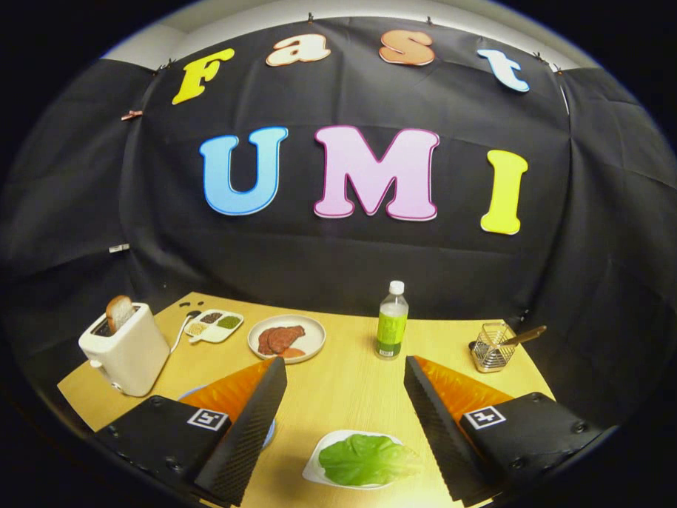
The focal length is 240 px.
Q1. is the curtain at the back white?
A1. no, the curtain at the back is black.

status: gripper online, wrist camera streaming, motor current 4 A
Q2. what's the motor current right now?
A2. the motor current is 4 A.

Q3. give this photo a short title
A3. gripper over a breakfast table

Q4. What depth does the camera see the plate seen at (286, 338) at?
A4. around 557 mm

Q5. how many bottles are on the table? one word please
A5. one

